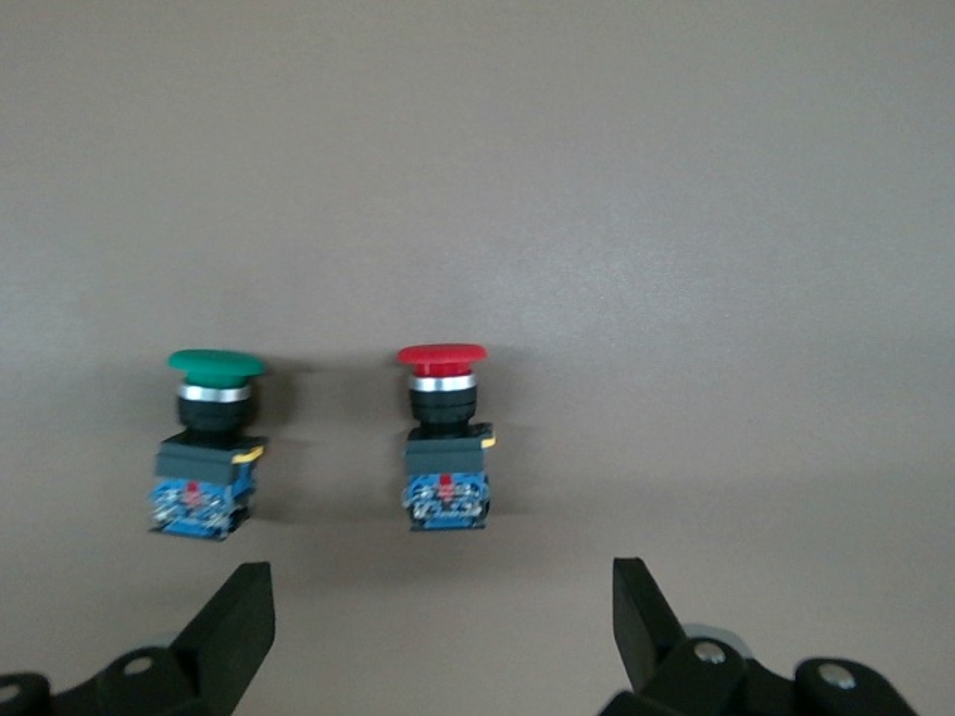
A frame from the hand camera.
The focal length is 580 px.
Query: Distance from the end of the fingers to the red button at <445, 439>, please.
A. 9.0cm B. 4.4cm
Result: A. 9.0cm
